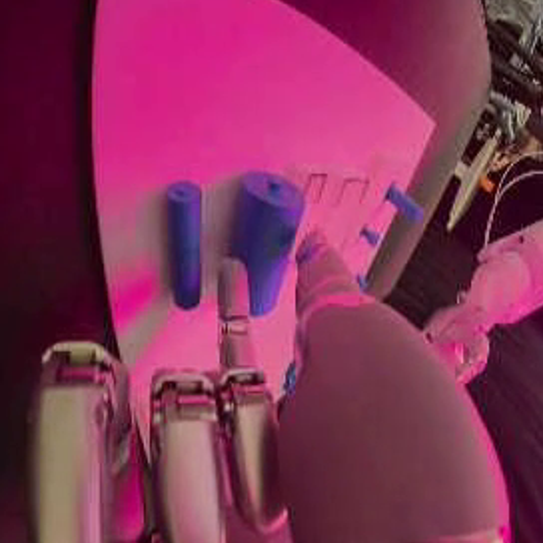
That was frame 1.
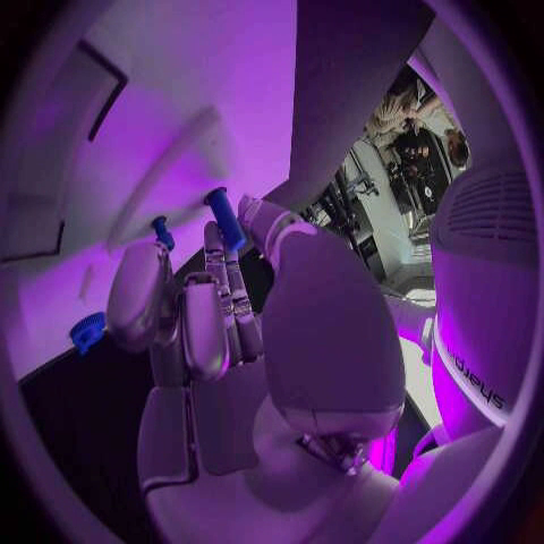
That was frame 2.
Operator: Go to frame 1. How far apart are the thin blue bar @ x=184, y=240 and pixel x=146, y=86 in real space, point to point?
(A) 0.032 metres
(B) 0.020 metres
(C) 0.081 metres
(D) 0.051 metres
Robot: D
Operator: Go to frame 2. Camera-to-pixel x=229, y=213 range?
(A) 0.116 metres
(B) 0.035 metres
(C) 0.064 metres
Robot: A
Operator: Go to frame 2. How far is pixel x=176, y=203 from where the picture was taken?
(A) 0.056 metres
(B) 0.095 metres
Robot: B
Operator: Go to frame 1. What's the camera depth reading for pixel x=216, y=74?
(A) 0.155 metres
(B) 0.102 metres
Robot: B
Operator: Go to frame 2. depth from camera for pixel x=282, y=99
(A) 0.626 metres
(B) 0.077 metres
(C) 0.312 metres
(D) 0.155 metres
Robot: B
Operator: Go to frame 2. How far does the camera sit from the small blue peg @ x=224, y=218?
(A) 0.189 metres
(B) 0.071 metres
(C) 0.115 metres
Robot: C
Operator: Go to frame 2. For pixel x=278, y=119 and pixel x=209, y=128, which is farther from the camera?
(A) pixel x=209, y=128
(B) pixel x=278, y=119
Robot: B
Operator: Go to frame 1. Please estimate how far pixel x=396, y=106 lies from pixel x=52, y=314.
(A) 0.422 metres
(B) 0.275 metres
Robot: B
